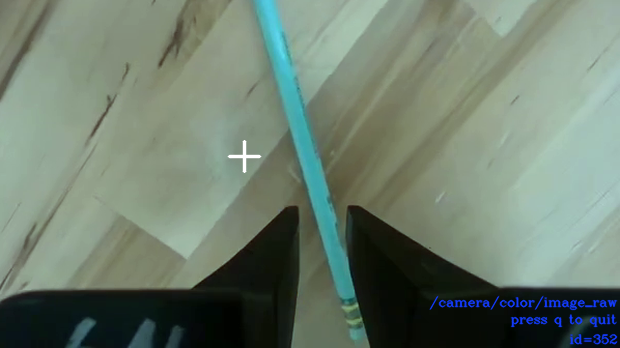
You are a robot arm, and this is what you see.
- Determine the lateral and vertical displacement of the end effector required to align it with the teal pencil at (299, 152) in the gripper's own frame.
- Left: 0.009 meters, then up: 0.014 meters
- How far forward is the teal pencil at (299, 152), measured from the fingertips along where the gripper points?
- About 0.025 meters
